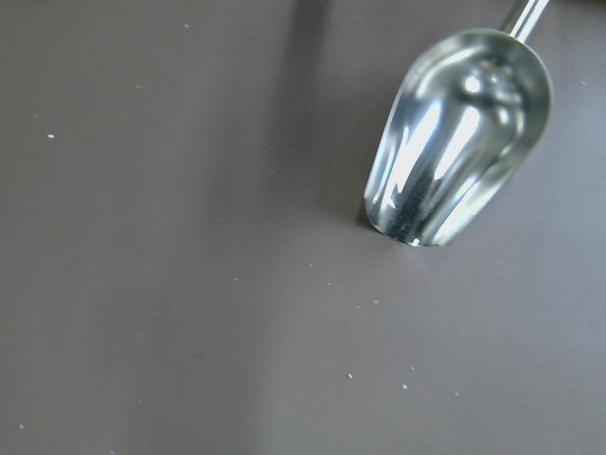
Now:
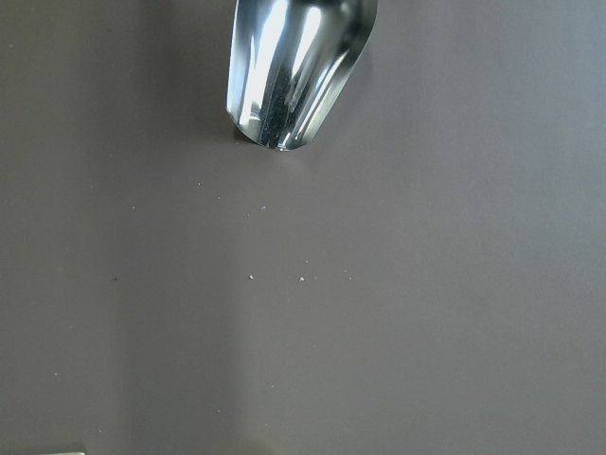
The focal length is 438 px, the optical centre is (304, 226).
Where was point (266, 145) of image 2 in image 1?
[393, 238]
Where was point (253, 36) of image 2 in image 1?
[405, 127]
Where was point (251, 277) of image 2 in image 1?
[350, 375]
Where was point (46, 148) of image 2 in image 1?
[155, 198]
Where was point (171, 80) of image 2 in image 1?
[302, 151]
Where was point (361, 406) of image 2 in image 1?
out of view
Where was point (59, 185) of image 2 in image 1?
[161, 239]
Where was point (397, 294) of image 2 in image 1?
[503, 421]
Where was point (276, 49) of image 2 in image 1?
[425, 144]
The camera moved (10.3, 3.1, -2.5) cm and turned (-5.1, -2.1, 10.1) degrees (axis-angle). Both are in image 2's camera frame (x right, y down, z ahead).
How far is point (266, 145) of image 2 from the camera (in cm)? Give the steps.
Same point in image 1: (393, 238)
Lens distortion: small
With the camera's turn undone = (393, 238) rotated by (5.1, 2.1, -10.1) degrees = (407, 182)
Disparity in x = 407 - 266 = 141 px
Pixels from centre = 407 - 304 = 103 px
Depth = (focal length · move right - pixels from centre · move ahead) / disparity = (438 · 10.3 - 103 · (-2.5)) / 141 = (4511.4 - (-257.5)) / 141 = 4768.9 / 141 = 33.8 cm
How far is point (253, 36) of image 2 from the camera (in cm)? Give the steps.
Same point in image 1: (405, 127)
Lens distortion: small
With the camera's turn undone = (405, 127) rotated by (5.1, 2.1, -10.1) degrees = (402, 66)
Disparity in x = 402 - 253 = 149 px
Pixels from centre = 402 - 304 = 98 px
Depth = (focal length · move right - pixels from centre · move ahead) / disparity = (438 · 10.3 - 98 · (-2.5)) / 149 = (4511.4 - (-245)) / 149 = 4756.4 / 149 = 31.9 cm
